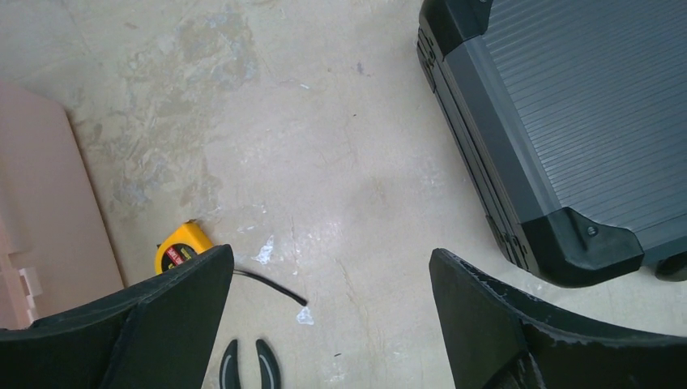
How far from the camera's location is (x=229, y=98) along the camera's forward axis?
335mm

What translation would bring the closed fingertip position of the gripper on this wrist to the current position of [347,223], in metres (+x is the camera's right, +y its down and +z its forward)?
(0.007, 0.000, 0.172)

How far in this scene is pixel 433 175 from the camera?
12.18 inches

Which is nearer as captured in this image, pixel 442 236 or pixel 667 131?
pixel 667 131

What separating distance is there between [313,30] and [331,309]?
0.259 m

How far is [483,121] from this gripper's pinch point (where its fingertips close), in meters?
0.132

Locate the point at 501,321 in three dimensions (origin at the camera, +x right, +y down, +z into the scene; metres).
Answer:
(0.036, 0.029, 0.080)

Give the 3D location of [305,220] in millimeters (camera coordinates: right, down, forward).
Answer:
(-39, 22, 326)

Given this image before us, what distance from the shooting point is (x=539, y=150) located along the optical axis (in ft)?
0.671

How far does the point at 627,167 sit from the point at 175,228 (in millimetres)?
364

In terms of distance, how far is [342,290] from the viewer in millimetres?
321

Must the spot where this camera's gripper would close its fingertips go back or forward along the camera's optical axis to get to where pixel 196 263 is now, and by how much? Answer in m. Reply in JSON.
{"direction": "back", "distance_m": 0.032}

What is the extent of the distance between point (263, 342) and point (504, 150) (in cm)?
26.8

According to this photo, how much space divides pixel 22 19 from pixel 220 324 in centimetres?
38.3

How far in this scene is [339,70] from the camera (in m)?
0.321

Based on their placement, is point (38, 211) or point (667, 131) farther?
point (38, 211)

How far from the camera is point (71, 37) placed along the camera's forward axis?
359 mm

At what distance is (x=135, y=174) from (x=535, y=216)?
0.356m

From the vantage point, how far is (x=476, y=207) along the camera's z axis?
11.99 inches

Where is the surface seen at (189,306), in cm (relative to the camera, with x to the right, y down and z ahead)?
(-4.9, 3.4, 10.7)

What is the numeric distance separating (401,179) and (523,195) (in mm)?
121

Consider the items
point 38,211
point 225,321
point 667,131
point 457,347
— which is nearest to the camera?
point 457,347

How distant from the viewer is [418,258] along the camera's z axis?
1.022 ft

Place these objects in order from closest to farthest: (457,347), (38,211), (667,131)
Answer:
(457,347) < (667,131) < (38,211)

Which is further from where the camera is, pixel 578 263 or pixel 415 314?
pixel 415 314

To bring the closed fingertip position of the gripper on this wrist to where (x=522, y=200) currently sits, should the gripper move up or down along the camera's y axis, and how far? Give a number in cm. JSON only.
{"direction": "up", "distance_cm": 2.2}

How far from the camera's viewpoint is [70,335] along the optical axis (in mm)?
61
